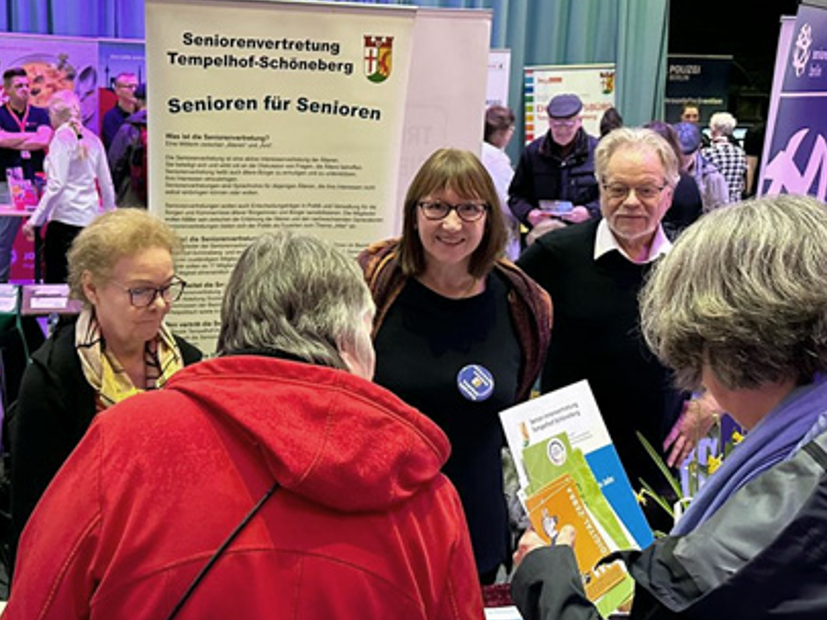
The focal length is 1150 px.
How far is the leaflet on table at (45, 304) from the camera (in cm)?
436.3
